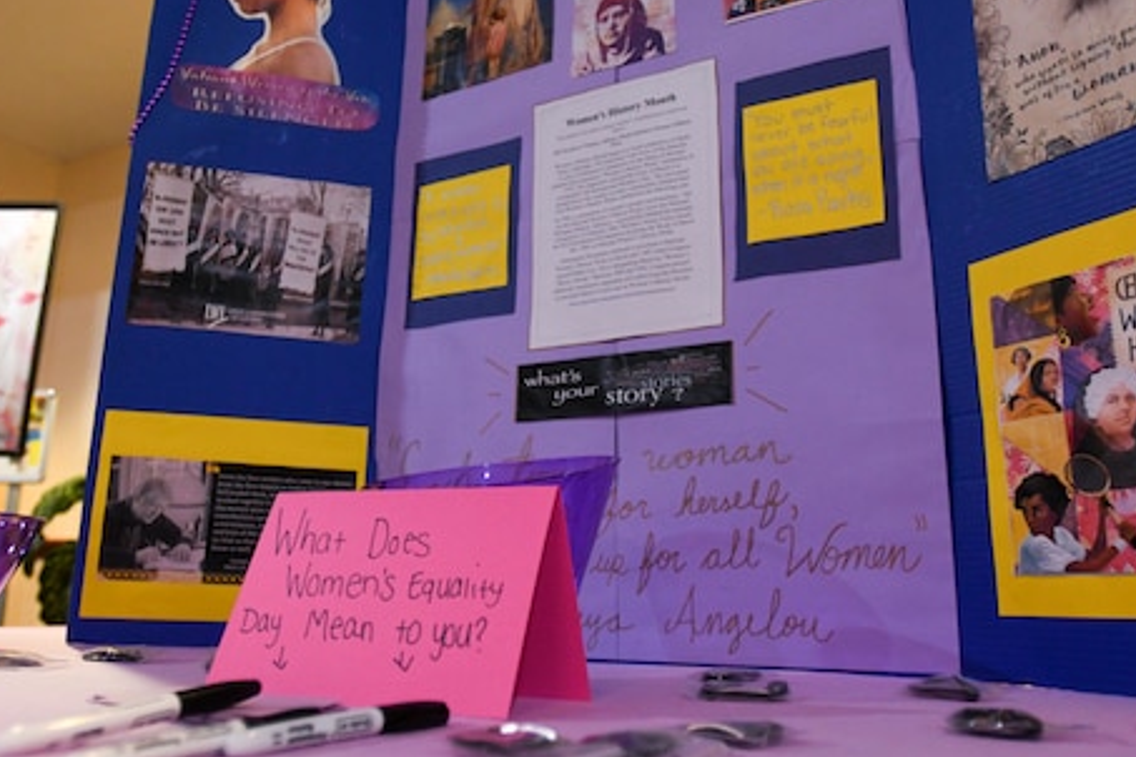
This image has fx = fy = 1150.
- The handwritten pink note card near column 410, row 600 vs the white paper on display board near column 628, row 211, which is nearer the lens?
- the handwritten pink note card
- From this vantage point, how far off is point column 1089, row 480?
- 31.3 in
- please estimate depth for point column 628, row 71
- 44.2 in
